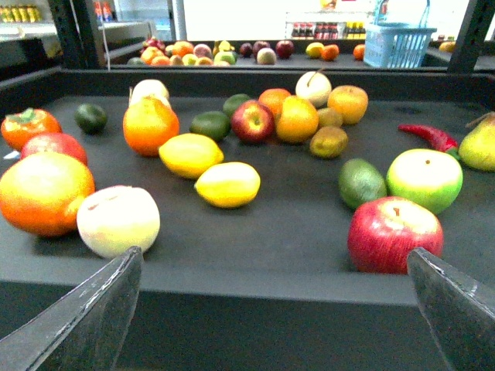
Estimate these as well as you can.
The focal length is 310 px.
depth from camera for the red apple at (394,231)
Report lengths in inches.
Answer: About 9.9 inches.
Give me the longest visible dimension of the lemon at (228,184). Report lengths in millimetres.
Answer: My estimate is 85 millimetres.
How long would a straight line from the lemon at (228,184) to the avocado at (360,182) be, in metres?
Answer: Straight line: 0.163 metres.
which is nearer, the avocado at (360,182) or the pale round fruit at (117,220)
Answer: The pale round fruit is nearer the lens.
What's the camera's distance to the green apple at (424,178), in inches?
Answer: It's 14.1 inches away.
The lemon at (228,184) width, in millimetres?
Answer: About 59 millimetres.
